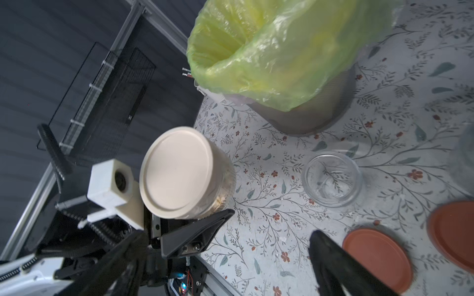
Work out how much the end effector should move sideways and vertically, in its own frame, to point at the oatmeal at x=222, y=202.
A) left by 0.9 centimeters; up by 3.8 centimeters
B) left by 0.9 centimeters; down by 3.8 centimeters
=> B
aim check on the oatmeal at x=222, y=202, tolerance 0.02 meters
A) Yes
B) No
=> B
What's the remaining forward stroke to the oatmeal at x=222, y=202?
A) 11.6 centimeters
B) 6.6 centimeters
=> B
